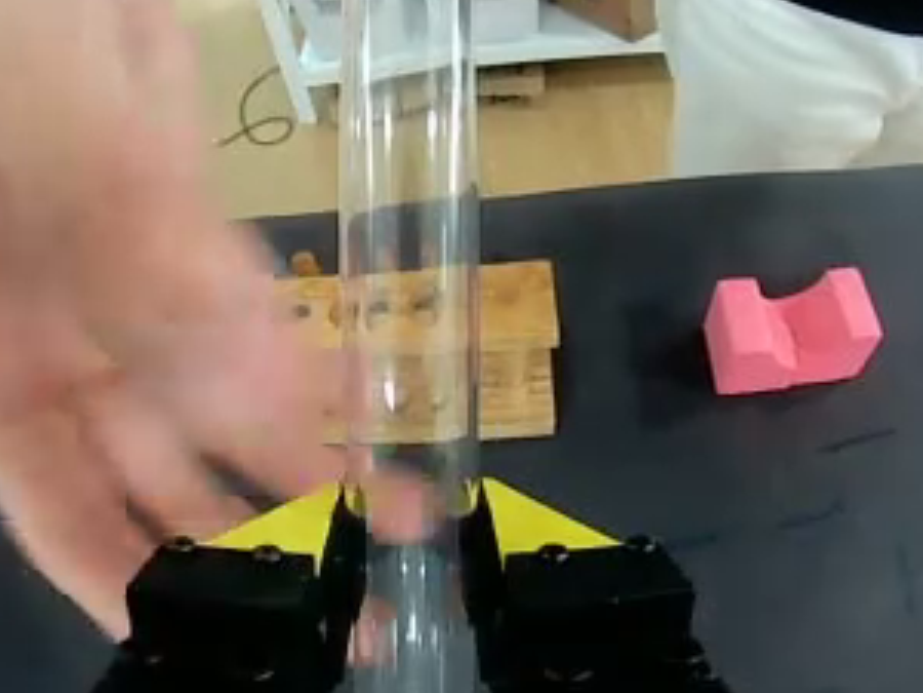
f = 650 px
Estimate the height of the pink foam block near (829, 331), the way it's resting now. 1.6 inches.
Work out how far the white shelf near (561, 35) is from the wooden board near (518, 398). 56.2 inches.
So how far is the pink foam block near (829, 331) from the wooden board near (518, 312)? 6.3 inches.
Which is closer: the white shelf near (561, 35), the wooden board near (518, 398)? The wooden board.
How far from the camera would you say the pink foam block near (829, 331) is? 10.4 inches.
